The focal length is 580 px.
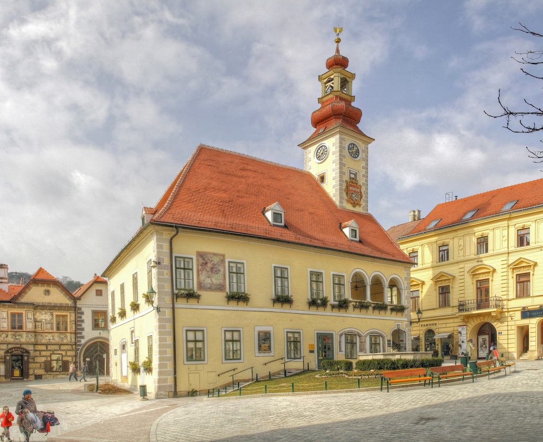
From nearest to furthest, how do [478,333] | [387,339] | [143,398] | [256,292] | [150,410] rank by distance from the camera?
[150,410] < [143,398] < [256,292] < [387,339] < [478,333]

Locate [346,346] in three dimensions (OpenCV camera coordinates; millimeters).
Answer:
(4108, 6930, 31766)

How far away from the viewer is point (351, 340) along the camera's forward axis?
105 ft

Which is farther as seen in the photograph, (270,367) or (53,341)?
(53,341)

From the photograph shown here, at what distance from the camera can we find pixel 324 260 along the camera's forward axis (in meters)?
31.8

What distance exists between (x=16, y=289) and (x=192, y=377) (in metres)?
29.4

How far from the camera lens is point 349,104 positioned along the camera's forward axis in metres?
40.8

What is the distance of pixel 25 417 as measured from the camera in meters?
13.9

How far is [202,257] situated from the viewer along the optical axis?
87.4 feet

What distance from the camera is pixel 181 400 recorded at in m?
22.9

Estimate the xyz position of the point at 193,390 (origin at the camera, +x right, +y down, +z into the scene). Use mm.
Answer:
(-3382, 7360, 24906)

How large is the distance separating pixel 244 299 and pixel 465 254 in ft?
72.0

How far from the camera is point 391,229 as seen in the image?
54594 mm

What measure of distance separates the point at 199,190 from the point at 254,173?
5662 millimetres

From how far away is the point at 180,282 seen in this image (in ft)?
84.6

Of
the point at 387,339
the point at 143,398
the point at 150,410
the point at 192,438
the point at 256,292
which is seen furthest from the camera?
the point at 387,339

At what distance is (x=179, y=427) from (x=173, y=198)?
1393cm

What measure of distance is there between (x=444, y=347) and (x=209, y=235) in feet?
79.8

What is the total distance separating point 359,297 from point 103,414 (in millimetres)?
19244

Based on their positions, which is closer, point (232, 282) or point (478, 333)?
point (232, 282)

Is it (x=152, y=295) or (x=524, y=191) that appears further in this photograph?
(x=524, y=191)

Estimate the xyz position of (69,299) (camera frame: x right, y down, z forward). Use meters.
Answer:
(-16.52, 6.45, 47.03)

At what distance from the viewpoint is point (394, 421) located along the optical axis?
14.1 m
